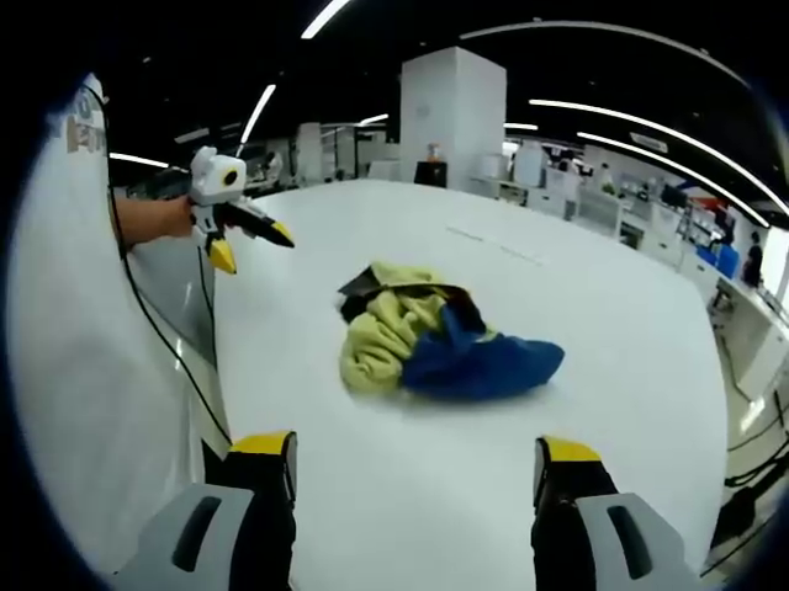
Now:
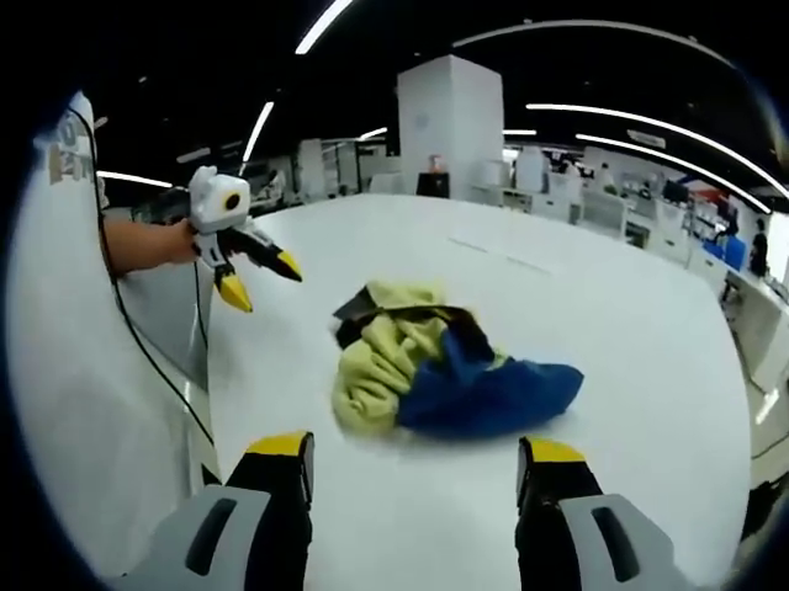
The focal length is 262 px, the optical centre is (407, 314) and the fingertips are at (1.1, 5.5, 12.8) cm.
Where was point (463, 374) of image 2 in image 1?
[460, 344]
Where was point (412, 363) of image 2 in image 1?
[414, 334]
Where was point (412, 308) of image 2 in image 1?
[412, 285]
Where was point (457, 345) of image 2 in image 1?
[455, 320]
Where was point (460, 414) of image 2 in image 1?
[456, 379]
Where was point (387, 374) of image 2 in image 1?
[392, 342]
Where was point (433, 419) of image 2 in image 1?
[432, 381]
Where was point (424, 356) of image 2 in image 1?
[425, 328]
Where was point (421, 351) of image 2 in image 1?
[422, 323]
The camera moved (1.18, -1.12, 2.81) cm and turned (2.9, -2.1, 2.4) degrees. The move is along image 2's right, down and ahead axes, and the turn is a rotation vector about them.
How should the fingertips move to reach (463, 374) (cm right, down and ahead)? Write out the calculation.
Same point in image 1: (460, 344)
Lens distortion: too large to triangulate
Estimated depth: about 18.2 cm
Right of the camera: about 4.1 cm
Down from the camera: about 4.3 cm
Offset = (right, down, depth) - fingertips = (4.1, 4.3, 18.2) - (1.1, 5.5, 12.8) = (3.0, -1.2, 5.4) cm
Between the fingers? no
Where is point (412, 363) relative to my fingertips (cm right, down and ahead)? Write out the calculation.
Same point in image 1: (414, 334)
Lens distortion: too large to triangulate
Estimated depth: about 21.8 cm
Right of the camera = (x - centre x) * depth / focal length = (412 - 407) * 21.8 / 262 = 0.4 cm
Down from the camera = (y - centre y) * depth / focal length = (363 - 314) * 21.8 / 262 = 4.1 cm
Offset = (right, down, depth) - fingertips = (0.4, 4.1, 21.8) - (1.1, 5.5, 12.8) = (-0.7, -1.4, 9.0) cm
Between the fingers? no
